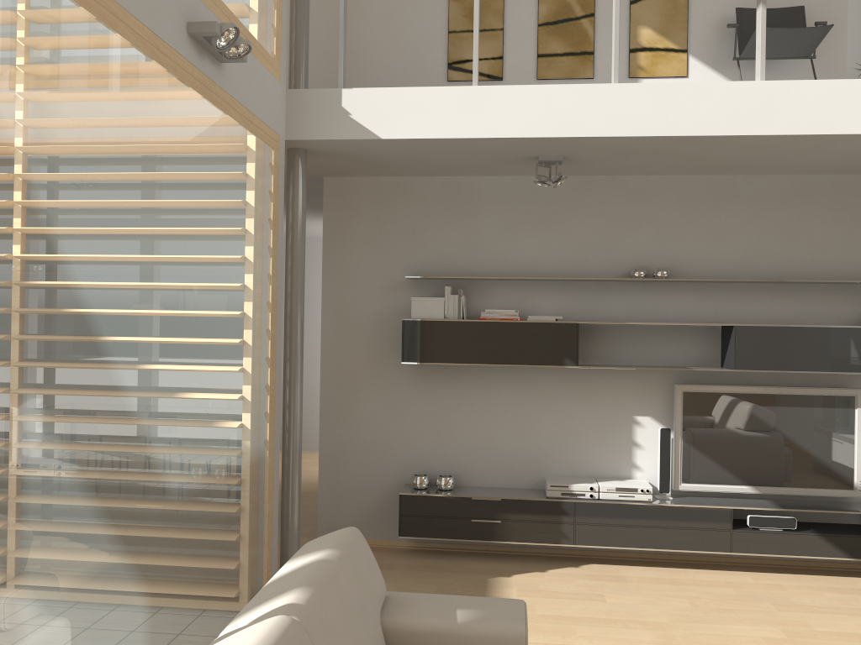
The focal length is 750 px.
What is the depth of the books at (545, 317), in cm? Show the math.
Opposite edges: (527, 317), (562, 318)
Actual size ≈ 24.5 cm
Apparent size = √((562 − 527)² + (318 − 317)²) = 35 px
Depth = focal length × actual size ÷ apparent size = 750 × 24.5 ÷ 35 = 525.0 cm
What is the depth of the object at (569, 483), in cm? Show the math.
Opposite edges: (545, 483), (598, 485)
Actual size ≈ 36.5 cm
Apparent size = √((598 − 545)² + (485 − 483)²) = 53 px
Depth = focal length × actual size ÷ apparent size = 750 × 36.5 ÷ 53 = 516.5 cm
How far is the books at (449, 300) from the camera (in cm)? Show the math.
Opposite edges: (449, 286), (449, 319)
Actual size ≈ 23.4 cm
Apparent size = 319 − 286 = 33 px
Depth = focal length × actual size ÷ apparent size = 750 × 23.4 ÷ 33 = 531.8 cm
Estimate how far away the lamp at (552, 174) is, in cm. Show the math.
Opposite edges: (534, 177), (567, 177)
Actual size ≈ 20.7 cm
Apparent size = 567 − 534 = 33 px
Depth = focal length × actual size ÷ apparent size = 750 × 20.7 ÷ 33 = 470.5 cm
